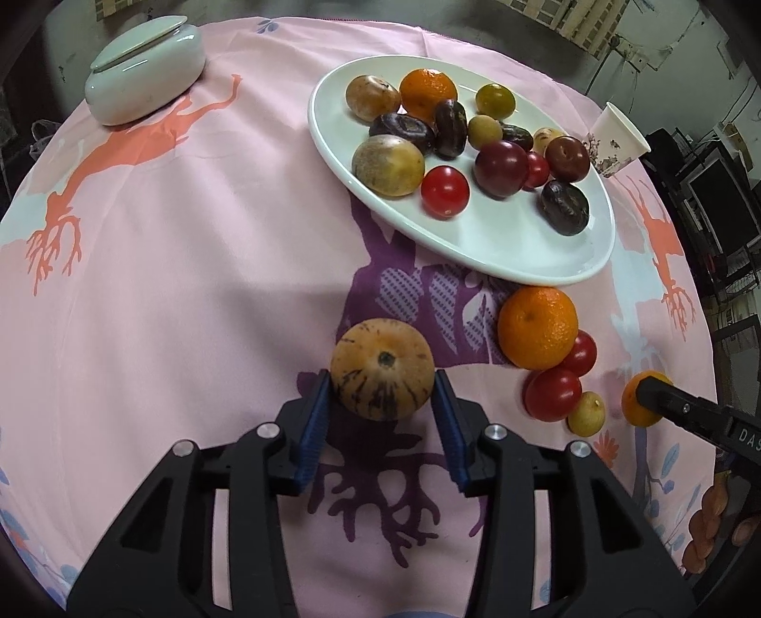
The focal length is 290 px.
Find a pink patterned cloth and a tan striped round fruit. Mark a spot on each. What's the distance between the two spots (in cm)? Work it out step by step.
Pink patterned cloth: at (190, 284), depth: about 12.8 cm
Tan striped round fruit: at (383, 368), depth: about 10.2 cm
Gap in the image plane: about 10.4 cm
Depth gap = 12.8 - 10.2 = 2.6 cm
Distance = sqrt(gap in the image plane^2 + depth gap^2) = sqrt(10.4^2 + 2.6^2) = 10.7 cm
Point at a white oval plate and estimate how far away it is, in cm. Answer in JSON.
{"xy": [500, 247], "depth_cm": 17.0}
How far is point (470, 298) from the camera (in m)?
0.16
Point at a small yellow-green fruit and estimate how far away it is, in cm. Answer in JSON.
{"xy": [587, 413], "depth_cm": 13.0}
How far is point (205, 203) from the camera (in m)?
0.14
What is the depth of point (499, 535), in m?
0.04
